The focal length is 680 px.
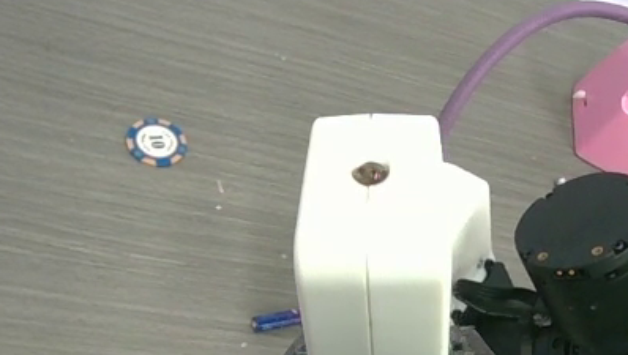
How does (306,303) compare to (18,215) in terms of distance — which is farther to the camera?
(18,215)

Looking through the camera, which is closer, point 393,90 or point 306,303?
point 306,303

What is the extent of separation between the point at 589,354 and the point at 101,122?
0.362m

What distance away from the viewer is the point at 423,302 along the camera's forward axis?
8.2cm

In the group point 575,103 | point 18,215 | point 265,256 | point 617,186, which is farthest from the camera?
point 575,103

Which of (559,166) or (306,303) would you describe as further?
(559,166)

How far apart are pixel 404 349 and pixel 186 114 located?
0.457 metres

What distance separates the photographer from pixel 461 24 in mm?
698

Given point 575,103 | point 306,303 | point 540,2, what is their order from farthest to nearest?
point 540,2 > point 575,103 > point 306,303

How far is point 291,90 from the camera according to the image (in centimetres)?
57.4

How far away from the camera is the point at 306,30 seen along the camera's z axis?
620 millimetres

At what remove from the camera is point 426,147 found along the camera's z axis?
0.096m

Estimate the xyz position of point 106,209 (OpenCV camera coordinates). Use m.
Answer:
(-0.132, 0.022, 0.465)

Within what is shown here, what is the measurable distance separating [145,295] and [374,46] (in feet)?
1.049

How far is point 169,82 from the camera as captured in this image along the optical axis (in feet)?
1.770

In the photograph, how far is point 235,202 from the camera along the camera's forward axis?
496 millimetres

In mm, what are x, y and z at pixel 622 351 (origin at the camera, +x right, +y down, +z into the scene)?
(128, 71, 262)

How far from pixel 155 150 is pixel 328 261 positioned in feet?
1.419

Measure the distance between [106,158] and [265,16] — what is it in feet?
0.669

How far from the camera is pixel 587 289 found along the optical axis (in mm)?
245

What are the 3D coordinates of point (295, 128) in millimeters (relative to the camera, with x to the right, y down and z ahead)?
(-12, -38, 552)

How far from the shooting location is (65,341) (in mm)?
408

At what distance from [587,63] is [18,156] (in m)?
0.567
